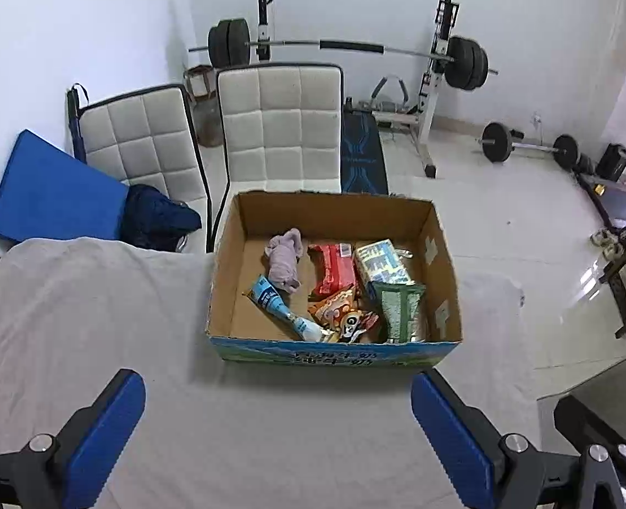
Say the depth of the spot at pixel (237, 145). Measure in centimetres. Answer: 99.9 centimetres
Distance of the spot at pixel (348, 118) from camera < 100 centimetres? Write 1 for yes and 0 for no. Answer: 0
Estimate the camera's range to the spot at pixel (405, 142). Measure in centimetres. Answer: 184.8 centimetres
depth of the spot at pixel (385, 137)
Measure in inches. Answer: 73.7 inches
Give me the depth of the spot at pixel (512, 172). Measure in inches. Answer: 69.2 inches
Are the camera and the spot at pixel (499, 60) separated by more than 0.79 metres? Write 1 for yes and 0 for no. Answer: 1
